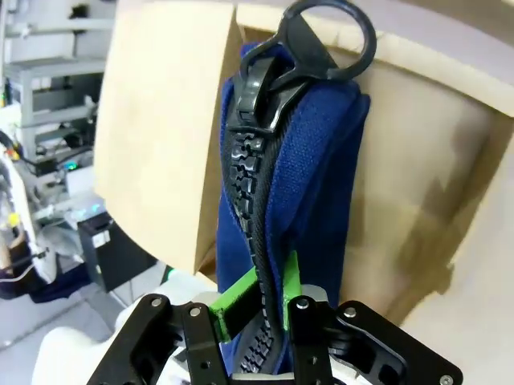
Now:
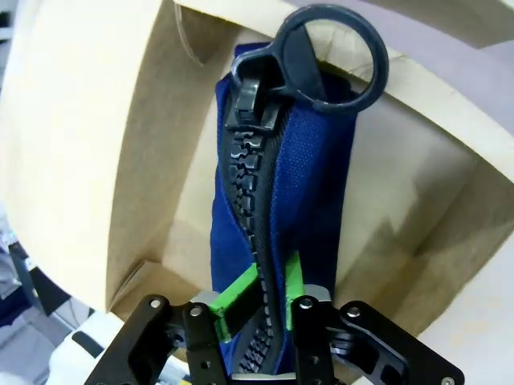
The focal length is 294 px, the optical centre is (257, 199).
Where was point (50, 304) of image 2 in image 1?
[113, 281]
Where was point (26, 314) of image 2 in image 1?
[84, 290]
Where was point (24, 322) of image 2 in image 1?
[80, 298]
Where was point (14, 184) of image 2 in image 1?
[123, 144]
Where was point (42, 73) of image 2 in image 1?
[167, 47]
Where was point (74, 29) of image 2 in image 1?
[204, 12]
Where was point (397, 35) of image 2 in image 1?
[463, 38]
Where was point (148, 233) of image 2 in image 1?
hidden
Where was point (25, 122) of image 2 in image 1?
[144, 88]
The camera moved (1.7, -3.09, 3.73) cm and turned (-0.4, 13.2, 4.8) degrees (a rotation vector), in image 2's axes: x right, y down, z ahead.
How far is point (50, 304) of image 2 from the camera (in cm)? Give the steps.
Same point in image 1: (113, 281)
Lens distortion: too large to triangulate
Depth by eye: about 148.0 cm
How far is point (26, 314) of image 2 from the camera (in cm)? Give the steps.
Same point in image 1: (84, 290)
Lens distortion: too large to triangulate
Depth by eye: about 244.6 cm
